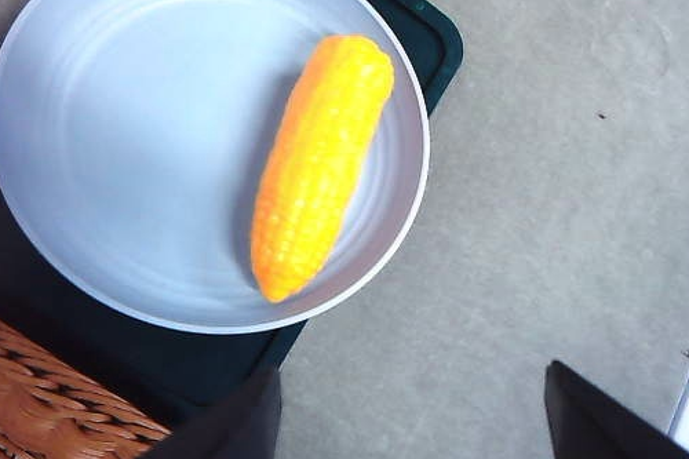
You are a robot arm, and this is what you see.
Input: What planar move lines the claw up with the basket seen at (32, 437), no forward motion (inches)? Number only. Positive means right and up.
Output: (-6.2, -3.9)
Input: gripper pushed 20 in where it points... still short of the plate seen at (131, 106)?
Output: Nope.
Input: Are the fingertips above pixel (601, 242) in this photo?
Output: Nope.
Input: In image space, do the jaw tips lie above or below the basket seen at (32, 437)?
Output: Above.
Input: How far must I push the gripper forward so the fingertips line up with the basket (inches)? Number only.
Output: 4.2
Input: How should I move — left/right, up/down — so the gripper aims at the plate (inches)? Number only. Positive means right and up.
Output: (-5.7, 0.7)
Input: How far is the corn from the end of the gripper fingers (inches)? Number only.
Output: 7.5
